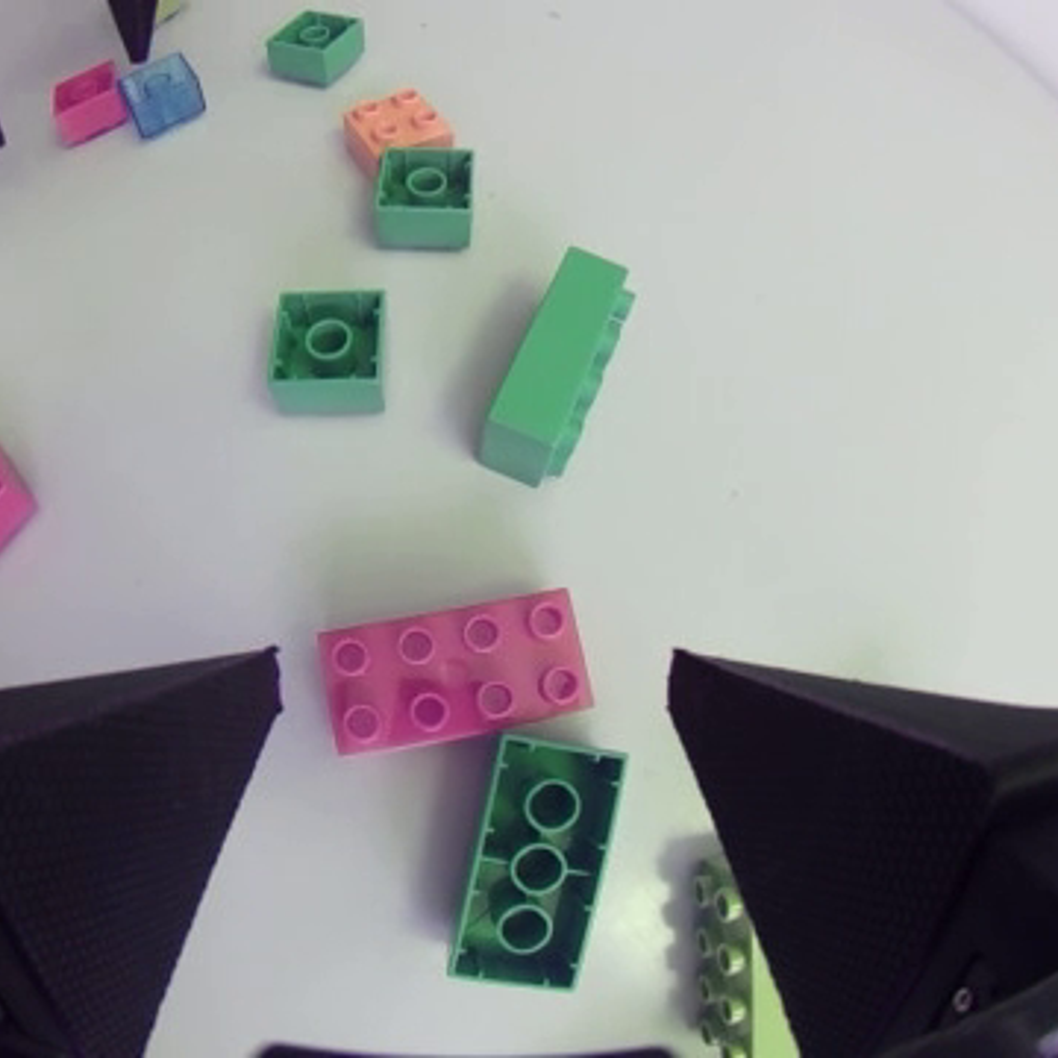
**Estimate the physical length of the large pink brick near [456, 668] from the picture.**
Approx. 6.3 centimetres

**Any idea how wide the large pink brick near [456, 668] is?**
Approx. 3.1 centimetres

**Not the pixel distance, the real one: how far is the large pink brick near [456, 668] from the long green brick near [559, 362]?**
Approx. 8.2 centimetres

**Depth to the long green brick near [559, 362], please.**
Approx. 17.1 centimetres

